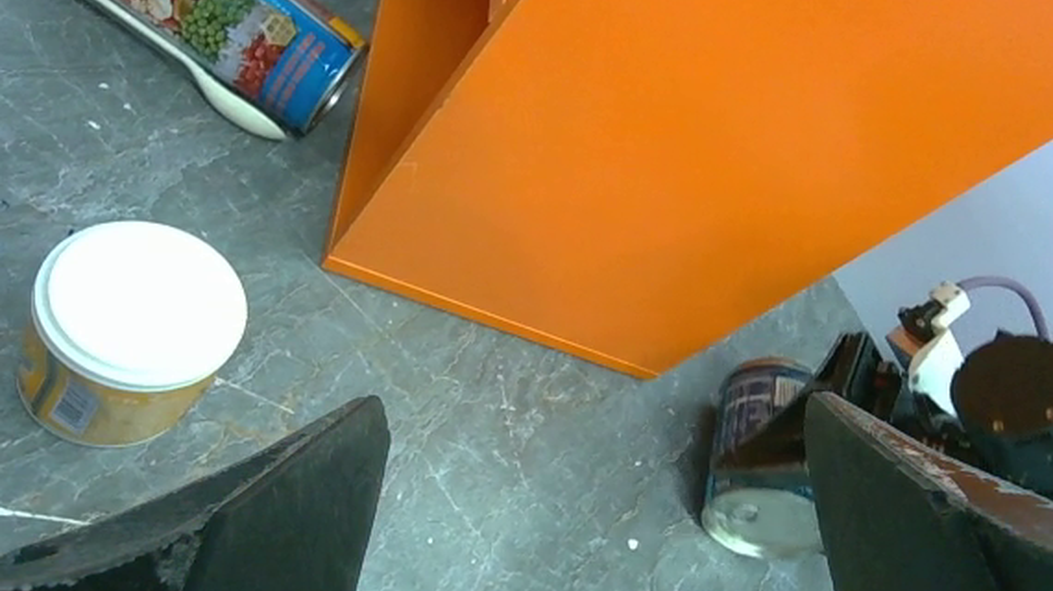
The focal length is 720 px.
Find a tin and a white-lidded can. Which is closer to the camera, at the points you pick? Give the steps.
Tin: at (758, 510), depth ≈ 46.3 cm
White-lidded can: at (137, 320), depth ≈ 25.1 cm
Comparison: 25.1 < 46.3
Closer to the camera: white-lidded can
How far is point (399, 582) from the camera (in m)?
0.341
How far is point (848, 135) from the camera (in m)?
0.330
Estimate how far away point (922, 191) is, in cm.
36.4
